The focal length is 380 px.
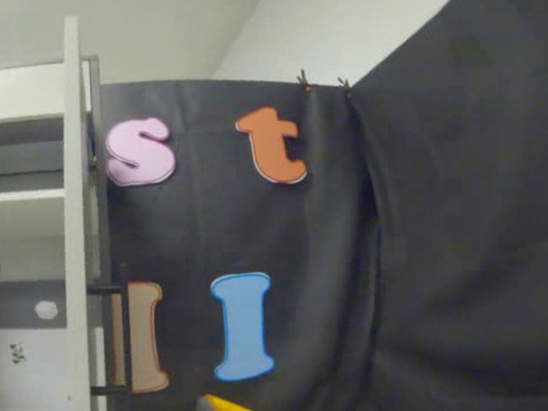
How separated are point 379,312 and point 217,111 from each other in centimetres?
84.6

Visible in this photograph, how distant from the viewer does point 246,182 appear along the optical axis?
1.07 meters

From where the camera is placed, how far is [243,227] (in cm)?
101.1

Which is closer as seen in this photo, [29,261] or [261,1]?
[29,261]

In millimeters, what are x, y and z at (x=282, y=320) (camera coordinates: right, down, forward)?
(40, 340, 964)

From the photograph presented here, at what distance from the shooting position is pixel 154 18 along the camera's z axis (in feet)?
6.81

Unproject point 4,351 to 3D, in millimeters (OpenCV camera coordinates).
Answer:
(-564, 370, 583)

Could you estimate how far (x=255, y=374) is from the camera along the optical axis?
886 millimetres

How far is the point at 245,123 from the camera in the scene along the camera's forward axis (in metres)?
1.15

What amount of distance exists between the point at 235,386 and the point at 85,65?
3.077ft

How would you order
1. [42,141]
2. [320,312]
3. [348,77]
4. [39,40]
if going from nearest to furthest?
[42,141]
[320,312]
[348,77]
[39,40]

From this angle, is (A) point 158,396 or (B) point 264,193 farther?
(B) point 264,193

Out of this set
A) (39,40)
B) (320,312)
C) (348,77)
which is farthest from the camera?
(39,40)

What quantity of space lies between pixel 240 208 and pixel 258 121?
1.145 feet

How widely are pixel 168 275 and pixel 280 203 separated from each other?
40.0 centimetres

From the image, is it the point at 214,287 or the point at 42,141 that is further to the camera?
the point at 214,287

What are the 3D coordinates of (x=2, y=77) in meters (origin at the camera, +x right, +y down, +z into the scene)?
(-0.449, -0.291, 0.502)

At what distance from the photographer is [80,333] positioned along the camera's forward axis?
22.7cm

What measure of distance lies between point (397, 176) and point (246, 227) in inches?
20.12

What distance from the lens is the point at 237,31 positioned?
2.42 m

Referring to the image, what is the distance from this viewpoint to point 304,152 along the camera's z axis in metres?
1.19

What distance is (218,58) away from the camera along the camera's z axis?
2659 millimetres

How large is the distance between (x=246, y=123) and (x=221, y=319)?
26.24 inches
